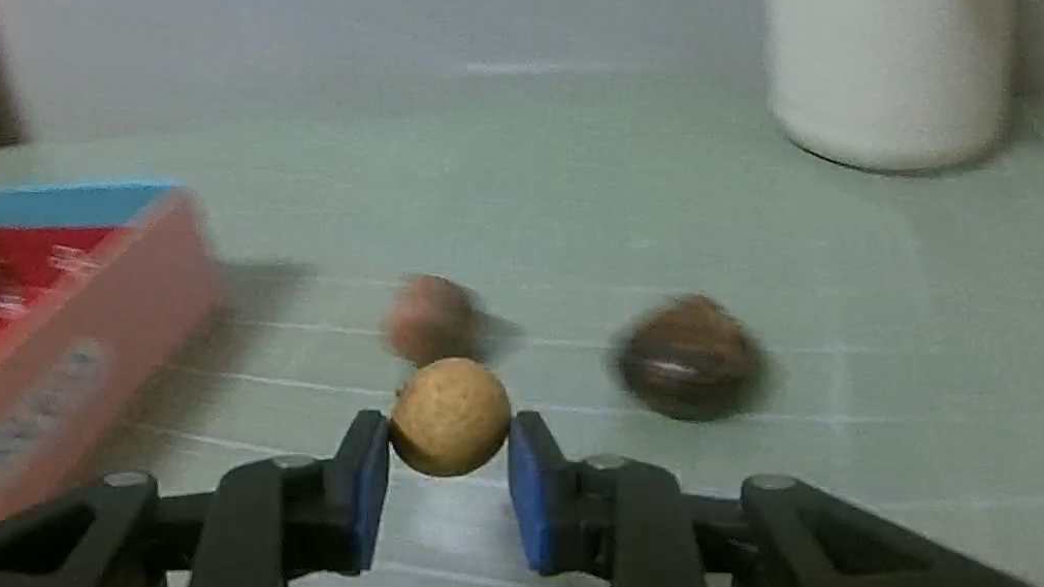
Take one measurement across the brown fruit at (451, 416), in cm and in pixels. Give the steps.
Actual span ≈ 2.2 cm
Edges: (415, 468), (486, 368)
Span in the image = sqrt((486 - 415)^2 + (468 - 368)^2) = 123 px
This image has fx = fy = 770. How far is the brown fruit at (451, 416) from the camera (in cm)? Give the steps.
Depth = focal length * actual span / span in the image = 770 * 2.2 / 123 = 13.8 cm
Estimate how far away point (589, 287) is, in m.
0.287
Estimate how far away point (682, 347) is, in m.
0.210
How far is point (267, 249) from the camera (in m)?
0.365
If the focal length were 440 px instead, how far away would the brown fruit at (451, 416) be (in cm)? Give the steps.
Depth = focal length * actual span / span in the image = 440 * 2.2 / 123 = 7.9 cm
